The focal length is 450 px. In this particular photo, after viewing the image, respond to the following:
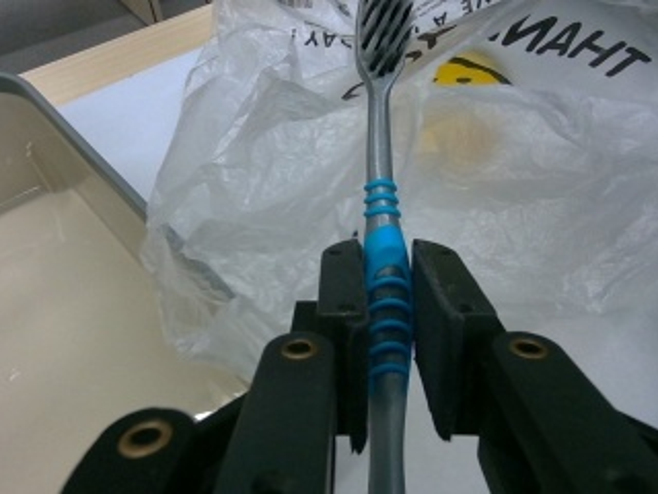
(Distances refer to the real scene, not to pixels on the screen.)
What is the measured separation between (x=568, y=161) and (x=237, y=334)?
0.319 m

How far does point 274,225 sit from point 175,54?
346mm

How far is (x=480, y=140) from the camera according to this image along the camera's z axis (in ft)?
1.204

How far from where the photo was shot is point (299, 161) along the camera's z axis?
0.610 ft

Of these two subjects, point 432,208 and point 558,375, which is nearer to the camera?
point 558,375

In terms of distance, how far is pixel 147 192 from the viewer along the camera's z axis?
0.327m

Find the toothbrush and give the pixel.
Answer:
(385,270)

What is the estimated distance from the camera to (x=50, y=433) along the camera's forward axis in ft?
0.763

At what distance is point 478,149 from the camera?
362 millimetres

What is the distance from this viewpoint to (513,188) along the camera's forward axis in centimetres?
34.0

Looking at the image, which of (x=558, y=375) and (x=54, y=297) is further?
(x=54, y=297)

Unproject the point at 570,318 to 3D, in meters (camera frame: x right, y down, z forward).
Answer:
(0.156, 0.046, 0.279)

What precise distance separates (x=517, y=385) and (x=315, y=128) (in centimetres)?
15.1

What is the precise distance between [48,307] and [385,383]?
256 mm

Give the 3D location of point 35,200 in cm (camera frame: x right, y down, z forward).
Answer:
(-20.1, -3.2, 31.5)

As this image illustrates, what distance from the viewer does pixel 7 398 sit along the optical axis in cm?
24.2

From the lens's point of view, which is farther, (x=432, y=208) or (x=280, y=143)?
(x=432, y=208)

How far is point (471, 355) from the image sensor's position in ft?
0.238
